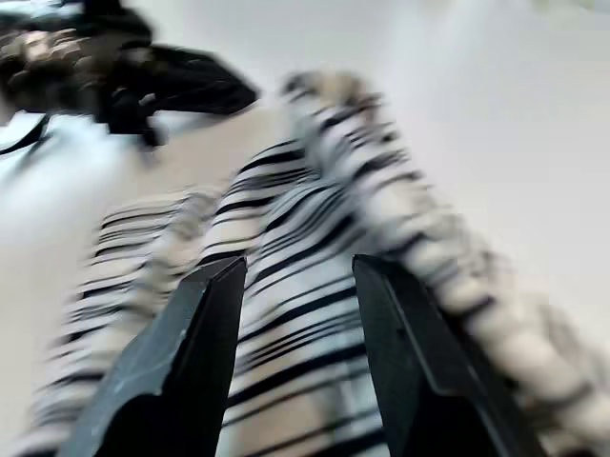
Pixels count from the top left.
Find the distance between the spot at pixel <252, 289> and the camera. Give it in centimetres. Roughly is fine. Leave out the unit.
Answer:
12
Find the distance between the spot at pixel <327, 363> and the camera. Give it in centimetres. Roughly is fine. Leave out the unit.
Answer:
10
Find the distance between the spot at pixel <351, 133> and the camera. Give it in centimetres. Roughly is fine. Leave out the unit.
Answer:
10
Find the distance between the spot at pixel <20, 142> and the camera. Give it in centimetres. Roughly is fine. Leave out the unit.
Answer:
22
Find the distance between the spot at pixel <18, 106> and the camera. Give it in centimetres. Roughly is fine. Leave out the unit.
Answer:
19
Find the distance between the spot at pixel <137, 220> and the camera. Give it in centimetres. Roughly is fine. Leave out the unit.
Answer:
17
